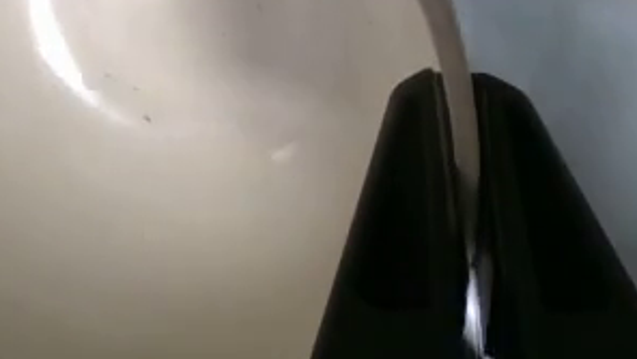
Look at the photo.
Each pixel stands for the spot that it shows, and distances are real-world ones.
pixel [216, 342] → pixel [261, 248] length	2.5 cm
depth to pixel [586, 93]	58.1 cm
pixel [631, 112] camera depth	57.0 cm
line length pixel [586, 93] to pixel [631, 112]	4.1 cm
range to pixel [330, 205]	17.3 cm
straight-line distance pixel [595, 99] to pixel [289, 254]	47.8 cm
camera proximity pixel [261, 248] vs pixel [595, 99]	pixel [261, 248]
